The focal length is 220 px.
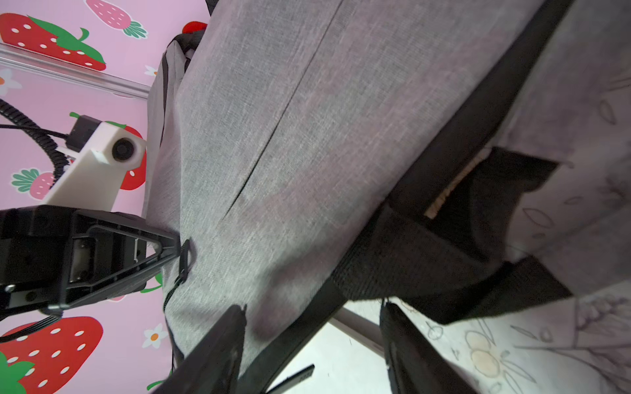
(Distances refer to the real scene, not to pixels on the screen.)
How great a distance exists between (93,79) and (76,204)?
2.186ft

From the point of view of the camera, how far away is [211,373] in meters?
0.067

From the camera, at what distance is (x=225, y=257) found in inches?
5.10

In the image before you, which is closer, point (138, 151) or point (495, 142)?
point (495, 142)

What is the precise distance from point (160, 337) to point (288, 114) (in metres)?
0.838

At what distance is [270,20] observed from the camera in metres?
0.120

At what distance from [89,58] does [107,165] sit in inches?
24.21

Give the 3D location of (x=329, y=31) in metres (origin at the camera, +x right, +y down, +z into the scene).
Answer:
(0.008, -0.067, 0.097)

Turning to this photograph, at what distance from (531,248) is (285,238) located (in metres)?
0.103

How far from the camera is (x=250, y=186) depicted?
0.400 ft

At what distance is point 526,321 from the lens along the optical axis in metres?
0.090

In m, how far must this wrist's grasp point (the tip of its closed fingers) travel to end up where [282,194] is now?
0.053

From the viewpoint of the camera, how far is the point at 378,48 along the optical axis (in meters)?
0.084

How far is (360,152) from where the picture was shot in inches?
3.38

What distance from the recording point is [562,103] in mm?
65

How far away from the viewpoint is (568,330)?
0.268ft

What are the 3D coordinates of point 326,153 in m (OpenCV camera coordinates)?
(0.006, -0.016, 0.094)

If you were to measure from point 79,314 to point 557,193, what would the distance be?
2.908ft

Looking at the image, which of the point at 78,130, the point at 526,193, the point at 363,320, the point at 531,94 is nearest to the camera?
the point at 531,94

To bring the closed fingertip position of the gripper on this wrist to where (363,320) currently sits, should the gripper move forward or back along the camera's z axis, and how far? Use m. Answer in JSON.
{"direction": "forward", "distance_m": 0.056}

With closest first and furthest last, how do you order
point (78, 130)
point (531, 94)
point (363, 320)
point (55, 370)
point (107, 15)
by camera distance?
point (531, 94), point (363, 320), point (78, 130), point (107, 15), point (55, 370)

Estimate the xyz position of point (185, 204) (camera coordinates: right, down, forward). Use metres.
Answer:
(-0.095, 0.008, 0.167)

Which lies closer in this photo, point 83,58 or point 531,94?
point 531,94

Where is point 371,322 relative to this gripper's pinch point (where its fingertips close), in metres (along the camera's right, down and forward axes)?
(0.039, 0.029, 0.051)

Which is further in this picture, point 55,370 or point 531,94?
point 55,370

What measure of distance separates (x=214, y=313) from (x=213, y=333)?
64 millimetres

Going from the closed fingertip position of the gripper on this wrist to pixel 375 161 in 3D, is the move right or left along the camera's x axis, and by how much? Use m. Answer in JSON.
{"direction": "right", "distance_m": 0.023}
